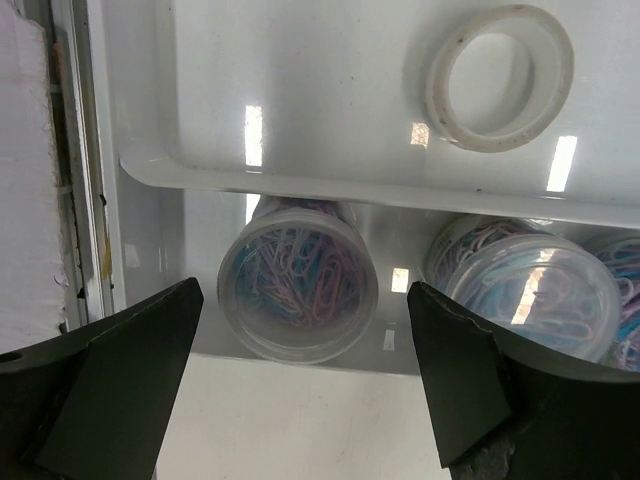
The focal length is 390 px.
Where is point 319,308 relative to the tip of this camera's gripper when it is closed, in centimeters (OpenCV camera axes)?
(0.6, 0.8, 0.2)

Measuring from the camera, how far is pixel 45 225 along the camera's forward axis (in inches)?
7.88

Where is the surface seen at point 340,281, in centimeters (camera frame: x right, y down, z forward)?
(0.8, 1.3, 14.7)

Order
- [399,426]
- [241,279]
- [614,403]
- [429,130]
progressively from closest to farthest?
[614,403], [241,279], [429,130], [399,426]

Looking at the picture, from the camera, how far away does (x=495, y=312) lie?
0.144 metres

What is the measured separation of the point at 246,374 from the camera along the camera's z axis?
22.2 centimetres

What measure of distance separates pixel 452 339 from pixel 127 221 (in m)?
0.129

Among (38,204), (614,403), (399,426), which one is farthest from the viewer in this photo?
(399,426)

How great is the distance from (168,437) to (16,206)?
0.520 feet

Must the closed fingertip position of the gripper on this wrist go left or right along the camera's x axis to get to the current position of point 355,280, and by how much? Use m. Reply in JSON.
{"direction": "right", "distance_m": 0.019}

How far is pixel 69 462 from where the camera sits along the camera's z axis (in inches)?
2.98

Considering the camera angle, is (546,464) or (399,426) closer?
(546,464)

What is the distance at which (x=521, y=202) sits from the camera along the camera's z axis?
167mm

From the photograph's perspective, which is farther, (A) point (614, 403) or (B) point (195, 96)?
(B) point (195, 96)

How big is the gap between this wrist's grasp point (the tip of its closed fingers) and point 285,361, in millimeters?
30

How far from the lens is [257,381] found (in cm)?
22.3

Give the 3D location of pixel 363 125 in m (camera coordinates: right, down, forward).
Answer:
(0.019, -0.052, 0.169)

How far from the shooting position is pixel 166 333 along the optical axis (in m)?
0.118

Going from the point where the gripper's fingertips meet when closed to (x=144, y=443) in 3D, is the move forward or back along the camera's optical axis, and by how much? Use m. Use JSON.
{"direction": "back", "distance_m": 0.045}

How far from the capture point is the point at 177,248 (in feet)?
0.637

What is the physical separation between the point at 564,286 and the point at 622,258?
0.037 metres

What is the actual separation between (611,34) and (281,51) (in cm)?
13.0

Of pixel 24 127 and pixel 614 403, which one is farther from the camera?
pixel 24 127

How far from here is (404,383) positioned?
0.706ft

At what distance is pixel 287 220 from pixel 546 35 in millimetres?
118

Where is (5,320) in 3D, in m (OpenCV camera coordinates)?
(-0.179, 0.042, 0.220)
